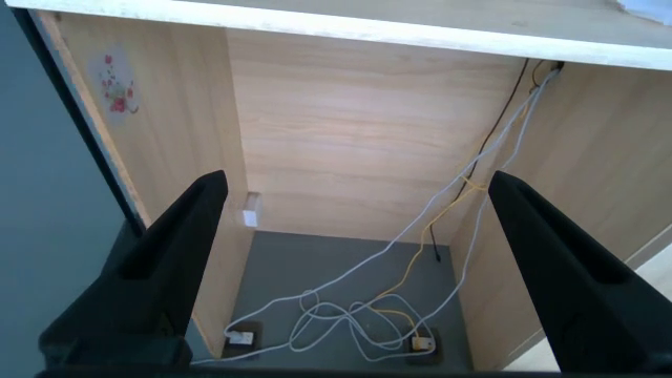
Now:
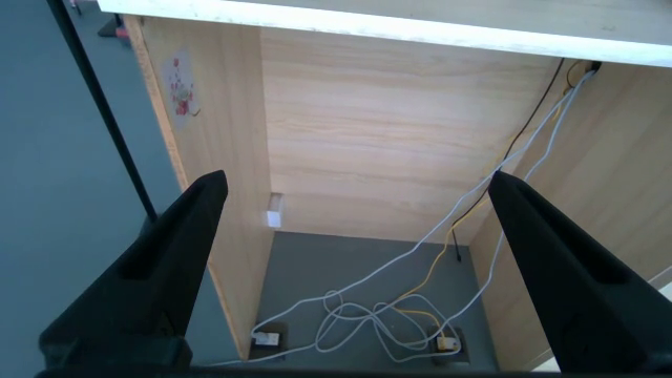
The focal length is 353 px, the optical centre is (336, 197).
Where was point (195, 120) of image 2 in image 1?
[136, 117]
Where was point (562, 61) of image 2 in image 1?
[527, 60]
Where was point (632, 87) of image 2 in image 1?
[591, 85]
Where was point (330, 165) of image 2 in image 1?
[304, 164]
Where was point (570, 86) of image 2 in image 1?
[536, 85]
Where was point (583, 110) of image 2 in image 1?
[548, 109]
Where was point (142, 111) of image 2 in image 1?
hidden
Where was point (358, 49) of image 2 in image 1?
[324, 48]
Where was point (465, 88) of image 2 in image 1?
[434, 87]
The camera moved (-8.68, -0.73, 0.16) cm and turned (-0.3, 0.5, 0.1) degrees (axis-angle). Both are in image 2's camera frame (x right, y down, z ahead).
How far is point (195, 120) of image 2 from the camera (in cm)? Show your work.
In image 1: (136, 117)
Lens distortion: small
Without the rotation = (136, 117) rotated by (0.3, -0.5, -0.1) degrees = (132, 115)
Parallax in x = 132 - 195 = -63 px
Pixels from centre = 132 - 336 = -204 px
Depth = (focal length * move right - pixels from centre * move ahead) / parallax = (353 * (-8.68) - (-204) * 0.16) / (-63) = (-3064.04 - (-32.64)) / (-63) = -3031.4 / (-63) = 48.1 cm
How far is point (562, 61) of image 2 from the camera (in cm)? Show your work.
In image 1: (527, 60)
Lens distortion: small
Without the rotation = (527, 60) rotated by (0.3, -0.5, -0.1) degrees = (523, 58)
Parallax in x = 523 - 562 = -39 px
Pixels from centre = 523 - 336 = 187 px
Depth = (focal length * move right - pixels from centre * move ahead) / parallax = (353 * (-8.68) - 187 * 0.16) / (-39) = (-3064.04 - 29.92) / (-39) = -3093.96 / (-39) = 79.3 cm
